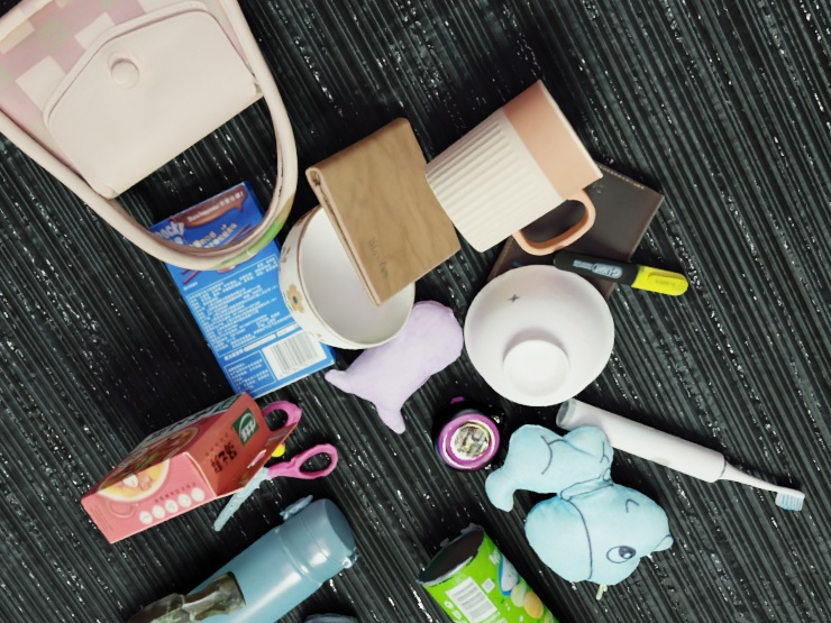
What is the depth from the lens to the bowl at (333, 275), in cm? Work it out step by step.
Edges: (288, 234), (400, 330)
True size across the line of sight: about 11.2 cm
Size in the image = sqrt((400 - 288)^2 + (330 - 234)^2) = 148 px
Focal length: about 1030 px
Distance from the camera = focal length * true size / size in the image = 1030 * 11.2 / 148 = 77.9 cm
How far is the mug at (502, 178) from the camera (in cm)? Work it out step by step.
Edges: (457, 230), (581, 141)
True size across the line of sight: about 11.3 cm
Size in the image = sqrt((581 - 457)^2 + (230 - 141)^2) = 153 px
Distance from the camera = focal length * true size / size in the image = 1030 * 11.3 / 153 = 76.1 cm
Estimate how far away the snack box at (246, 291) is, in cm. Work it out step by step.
Edges: (199, 202), (289, 385)
True size across the line of sight: about 16.0 cm
Size in the image = sqrt((289 - 199)^2 + (385 - 202)^2) = 204 px
Distance from the camera = focal length * true size / size in the image = 1030 * 16.0 / 204 = 80.8 cm
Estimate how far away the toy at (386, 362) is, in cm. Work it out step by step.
Edges: (441, 303), (366, 401)
True size across the line of sight: about 9.8 cm
Size in the image = sqrt((441 - 366)^2 + (401 - 303)^2) = 123 px
Distance from the camera = focal length * true size / size in the image = 1030 * 9.8 / 123 = 82.1 cm
